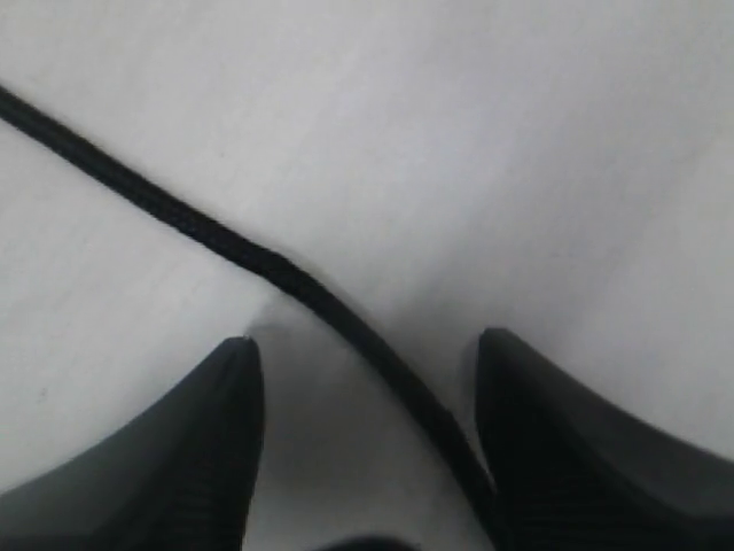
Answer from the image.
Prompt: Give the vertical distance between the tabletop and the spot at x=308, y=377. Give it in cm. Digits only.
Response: 0.0

